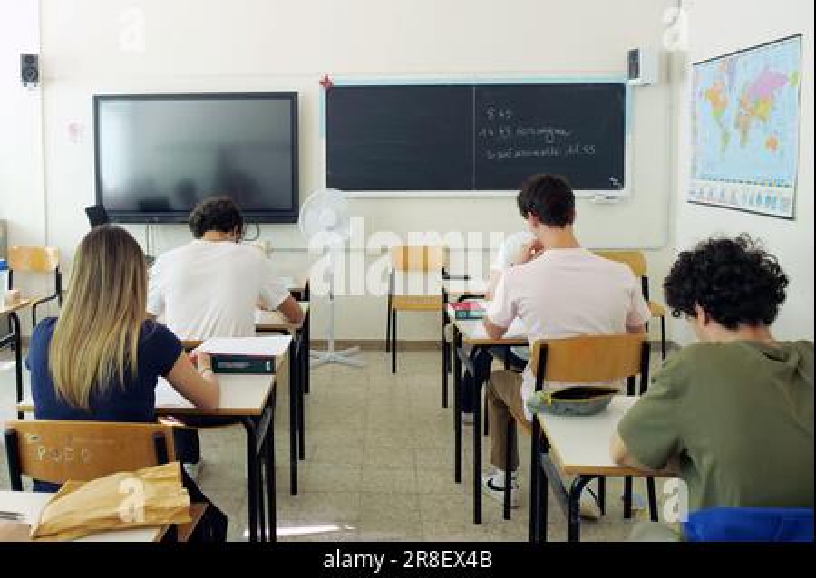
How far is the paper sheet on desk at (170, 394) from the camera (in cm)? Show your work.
Endpoints: (155, 405), (193, 405)
Actual span ≈ 11.3 cm
Apparent span = 193 - 155 = 38 px
Focal length ≈ 840 px
Depth = focal length * actual span / apparent span = 840 * 11.3 / 38 = 249.8 cm
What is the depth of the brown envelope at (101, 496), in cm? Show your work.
Endpoints: (32, 526), (191, 500)
Actual span ≈ 32.0 cm
Apparent span = sqrt((191 - 32)^2 + (526 - 500)^2) = 161 px
Depth = focal length * actual span / apparent span = 840 * 32.0 / 161 = 167.0 cm
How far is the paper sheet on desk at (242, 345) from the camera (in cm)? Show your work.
Endpoints: (202, 343), (289, 346)
Actual span ≈ 29.8 cm
Apparent span = sqrt((289 - 202)^2 + (346 - 343)^2) = 87 px
Depth = focal length * actual span / apparent span = 840 * 29.8 / 87 = 287.7 cm
